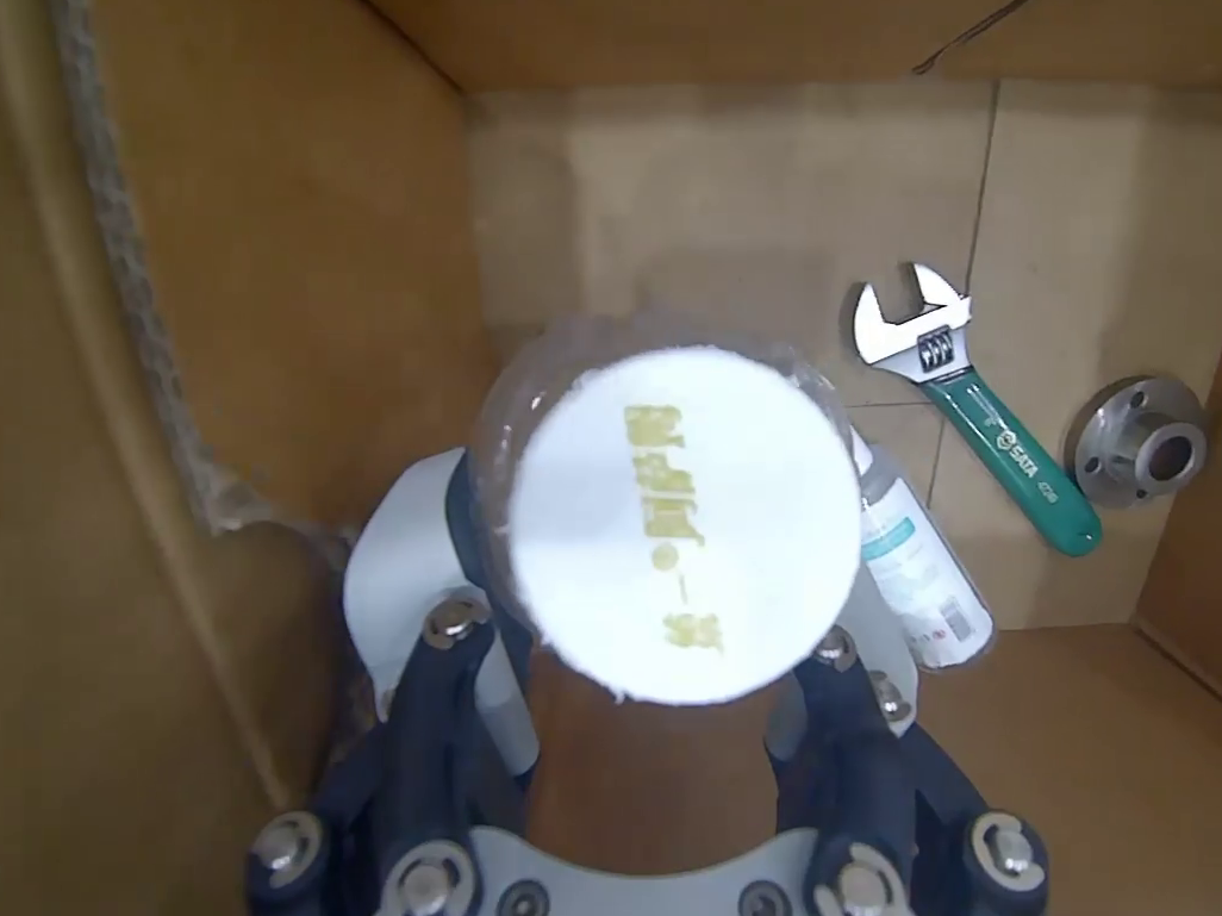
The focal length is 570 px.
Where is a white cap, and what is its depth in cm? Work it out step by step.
Position in the image: (684, 512)
Edge pixels: (684, 348), (684, 703)
Size in the image = 703 - 348 = 355 px
True size ~ 4.4 cm
Depth = focal length * true size / size in the image = 570 * 4.4 / 355 = 7.1 cm
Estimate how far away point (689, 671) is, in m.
0.072
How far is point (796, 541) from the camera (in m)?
0.071
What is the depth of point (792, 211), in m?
0.202
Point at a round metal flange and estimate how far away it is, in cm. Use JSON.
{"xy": [1139, 447], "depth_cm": 22.5}
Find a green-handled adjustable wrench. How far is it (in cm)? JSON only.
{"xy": [927, 350], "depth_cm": 21.6}
